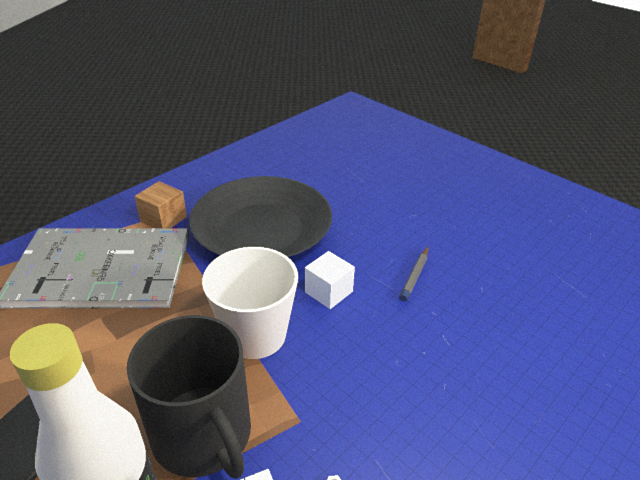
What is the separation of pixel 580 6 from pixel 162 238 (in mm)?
4401

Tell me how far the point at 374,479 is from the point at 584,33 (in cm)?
394.2

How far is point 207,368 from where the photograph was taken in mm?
511

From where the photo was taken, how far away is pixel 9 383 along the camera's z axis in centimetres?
53.5

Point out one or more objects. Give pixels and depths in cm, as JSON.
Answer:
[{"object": "plate", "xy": [261, 216], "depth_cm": 74.5}, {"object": "cube", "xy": [161, 206], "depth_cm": 69.6}]

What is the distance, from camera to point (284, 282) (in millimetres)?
570

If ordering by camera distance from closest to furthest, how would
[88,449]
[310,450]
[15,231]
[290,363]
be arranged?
[88,449]
[310,450]
[290,363]
[15,231]

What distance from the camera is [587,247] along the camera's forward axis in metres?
0.712

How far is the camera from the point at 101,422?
312 millimetres

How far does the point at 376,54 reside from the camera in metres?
3.306

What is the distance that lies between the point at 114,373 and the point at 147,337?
0.402 feet

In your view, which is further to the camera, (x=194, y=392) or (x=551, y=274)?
(x=551, y=274)

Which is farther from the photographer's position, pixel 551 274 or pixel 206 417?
pixel 551 274

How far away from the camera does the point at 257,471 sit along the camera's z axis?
471 millimetres

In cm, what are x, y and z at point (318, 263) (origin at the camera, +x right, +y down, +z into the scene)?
(-0.2, 2.6, 62.0)

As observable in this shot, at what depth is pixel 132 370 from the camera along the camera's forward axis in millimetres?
433

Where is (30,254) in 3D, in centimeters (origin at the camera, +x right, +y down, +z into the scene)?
(-34.6, 1.7, 66.3)

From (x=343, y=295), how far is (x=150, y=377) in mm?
237
